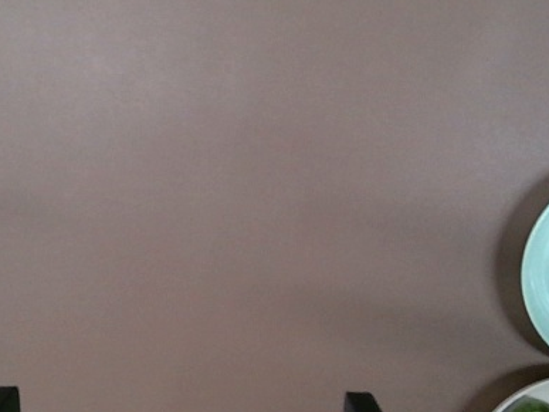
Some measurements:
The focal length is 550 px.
**Question:** Give the depth of the spot at pixel column 241, row 323 relative to the camera. I need it in cm. Leave out the unit.
**Answer:** 52.6

**Question:** The spot at pixel column 112, row 367: more than 37 cm from the lens or not? True or false?
**Answer:** true

**Question:** Can you tell how far the spot at pixel column 56, row 287 is from the camera in cm? Leave out the unit.
**Answer:** 51.7

